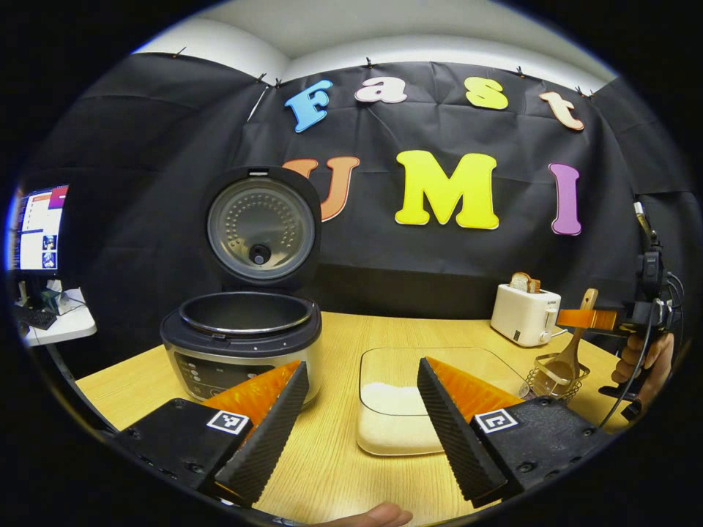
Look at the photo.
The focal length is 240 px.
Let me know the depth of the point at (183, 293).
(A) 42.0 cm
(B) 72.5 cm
B
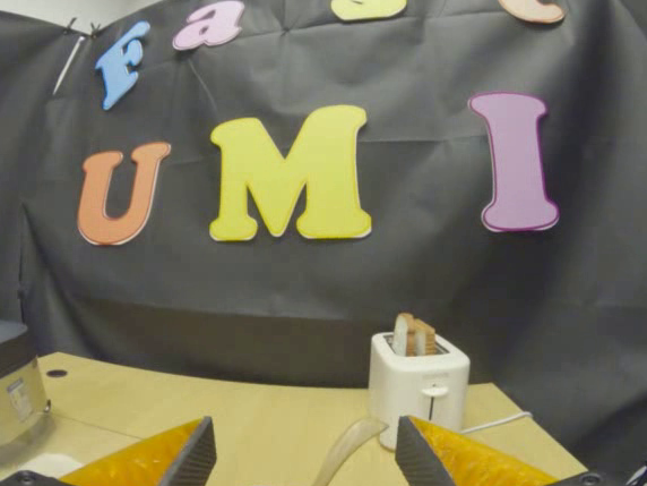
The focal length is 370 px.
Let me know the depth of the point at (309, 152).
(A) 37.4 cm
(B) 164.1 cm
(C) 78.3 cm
C
